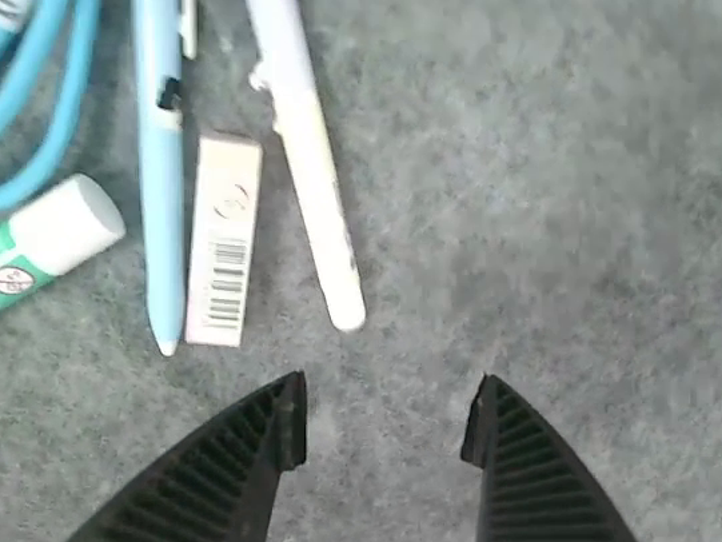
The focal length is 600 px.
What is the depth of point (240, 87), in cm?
16.8
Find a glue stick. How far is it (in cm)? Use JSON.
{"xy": [3, 275], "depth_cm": 16.0}
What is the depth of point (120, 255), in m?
0.18
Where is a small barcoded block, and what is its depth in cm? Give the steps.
Pixel: (223, 238)
Opposite edges: (210, 344), (232, 136)
Size in pixels = √((232 − 210)² + (344 − 136)²) = 209 px
Real size ≈ 6.0 cm
Depth = focal length × real size / size in pixels = 600 × 6.0 / 209 = 17.2 cm
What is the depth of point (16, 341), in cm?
18.6
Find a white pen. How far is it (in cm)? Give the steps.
Pixel: (304, 164)
Opposite edges: (286, 156), (330, 146)
Size in pixels = √((330 − 286)² + (156 − 146)²) = 45 px
Real size ≈ 1.3 cm
Depth = focal length × real size / size in pixels = 600 × 1.3 / 45 = 17.3 cm
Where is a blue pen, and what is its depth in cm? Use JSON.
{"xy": [160, 175], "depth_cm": 16.6}
